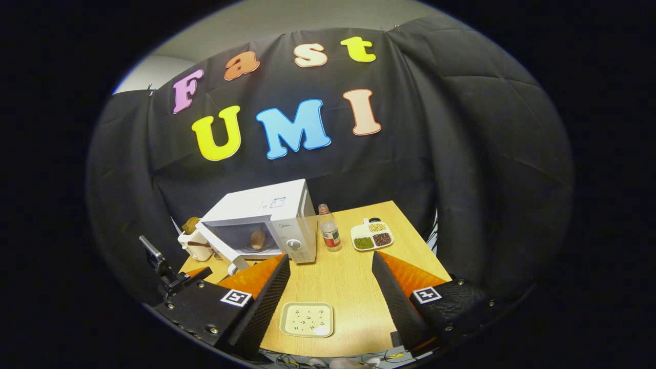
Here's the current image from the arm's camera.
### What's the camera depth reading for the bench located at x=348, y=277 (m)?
0.449 m

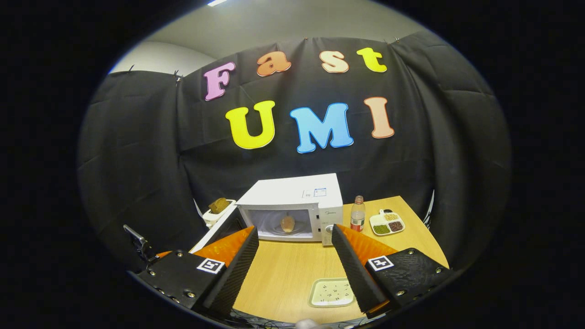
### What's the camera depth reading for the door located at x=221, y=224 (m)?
0.414 m

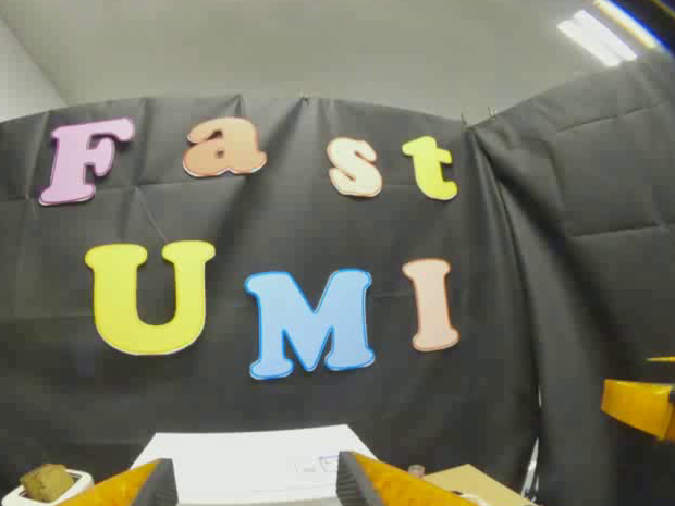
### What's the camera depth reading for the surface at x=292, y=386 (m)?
0.869 m

